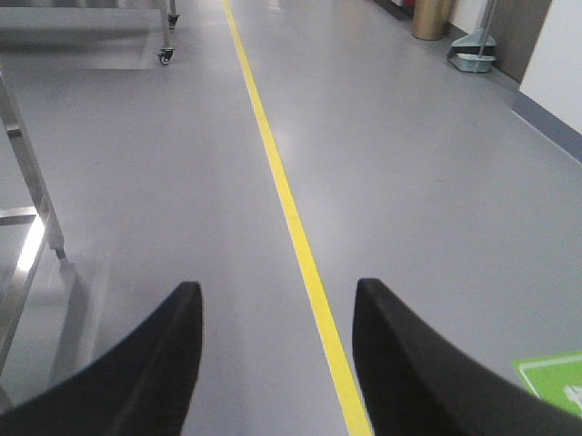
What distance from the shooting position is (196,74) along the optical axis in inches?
108.97

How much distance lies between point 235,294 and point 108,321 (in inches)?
14.57

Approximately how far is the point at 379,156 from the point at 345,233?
1.983ft

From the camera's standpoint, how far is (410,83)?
2842mm

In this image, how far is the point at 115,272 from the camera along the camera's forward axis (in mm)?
1450

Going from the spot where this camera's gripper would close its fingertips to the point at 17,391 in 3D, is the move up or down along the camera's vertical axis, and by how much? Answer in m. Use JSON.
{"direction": "down", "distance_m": 0.453}

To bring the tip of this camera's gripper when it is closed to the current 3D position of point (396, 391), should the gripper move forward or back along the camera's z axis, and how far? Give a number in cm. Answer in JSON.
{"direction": "back", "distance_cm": 3.0}

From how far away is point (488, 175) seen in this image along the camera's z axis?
6.645 feet

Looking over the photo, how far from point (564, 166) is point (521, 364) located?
4.098ft

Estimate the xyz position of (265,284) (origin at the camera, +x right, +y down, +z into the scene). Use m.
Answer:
(-0.046, 0.280, 1.440)

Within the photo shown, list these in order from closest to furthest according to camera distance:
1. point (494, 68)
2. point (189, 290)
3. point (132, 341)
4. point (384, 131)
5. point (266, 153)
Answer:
point (132, 341) → point (189, 290) → point (266, 153) → point (384, 131) → point (494, 68)

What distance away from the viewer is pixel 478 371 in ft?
0.258

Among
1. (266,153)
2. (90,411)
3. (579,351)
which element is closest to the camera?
(90,411)

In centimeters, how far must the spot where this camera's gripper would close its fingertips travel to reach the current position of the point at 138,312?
131.9

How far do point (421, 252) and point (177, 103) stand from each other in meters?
1.536

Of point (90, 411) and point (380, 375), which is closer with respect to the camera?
point (90, 411)

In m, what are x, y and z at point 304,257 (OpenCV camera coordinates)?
(0.082, 0.207, 1.546)

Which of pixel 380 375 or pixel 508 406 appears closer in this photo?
pixel 508 406

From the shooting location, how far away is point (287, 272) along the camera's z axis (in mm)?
1489

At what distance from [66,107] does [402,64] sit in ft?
6.975

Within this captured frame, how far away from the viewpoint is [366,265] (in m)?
1.532

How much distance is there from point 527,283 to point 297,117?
1351 mm

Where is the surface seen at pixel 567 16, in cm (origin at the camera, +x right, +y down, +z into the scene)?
(136.5, -86.1, 214.1)

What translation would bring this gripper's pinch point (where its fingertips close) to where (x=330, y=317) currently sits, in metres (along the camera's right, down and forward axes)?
(0.150, 0.330, 1.228)

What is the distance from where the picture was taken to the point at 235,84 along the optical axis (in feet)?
8.834

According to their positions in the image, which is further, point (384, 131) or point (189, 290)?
point (384, 131)

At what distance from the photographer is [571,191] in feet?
6.447
